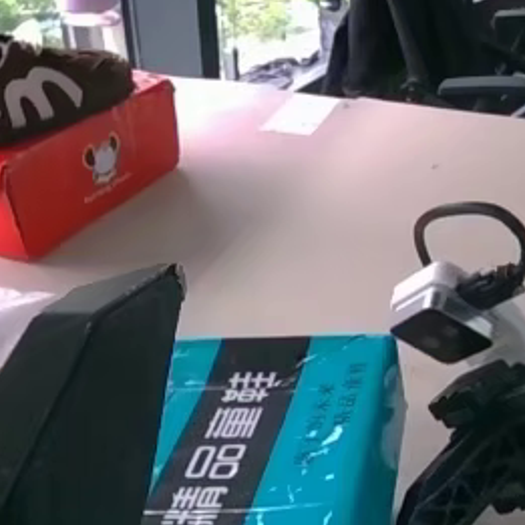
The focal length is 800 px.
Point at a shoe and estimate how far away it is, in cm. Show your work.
Pixel: (13, 91)
Edge pixels: (35, 47), (35, 135)
Size in pixels = 135 - 47 = 88 px
True size: about 5.9 cm
Distance from the camera = focal length * true size / size in pixels = 800 * 5.9 / 88 = 53.6 cm
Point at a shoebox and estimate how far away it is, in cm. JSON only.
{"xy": [13, 202], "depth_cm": 52.8}
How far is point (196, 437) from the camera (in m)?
0.31
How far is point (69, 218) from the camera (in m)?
0.58
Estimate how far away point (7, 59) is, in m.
0.52
